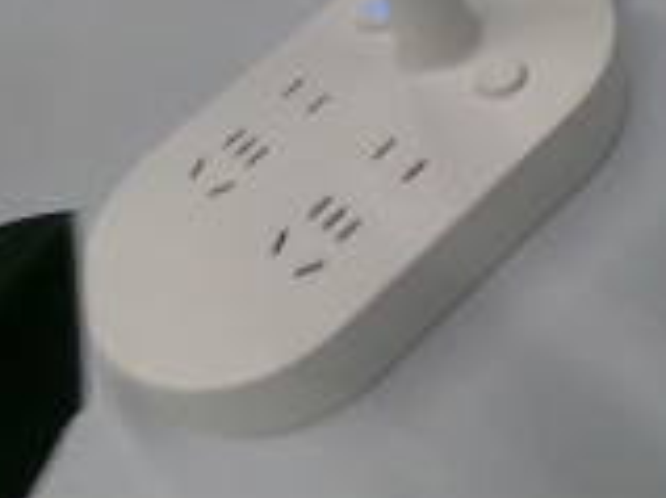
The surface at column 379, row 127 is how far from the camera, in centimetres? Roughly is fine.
About 25 cm
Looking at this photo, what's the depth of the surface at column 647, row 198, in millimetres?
About 247 mm
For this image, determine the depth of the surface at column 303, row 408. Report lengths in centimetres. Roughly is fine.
About 24 cm
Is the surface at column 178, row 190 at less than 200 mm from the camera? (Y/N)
N
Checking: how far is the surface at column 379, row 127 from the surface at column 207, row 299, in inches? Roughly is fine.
About 3 in
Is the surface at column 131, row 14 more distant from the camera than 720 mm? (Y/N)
N
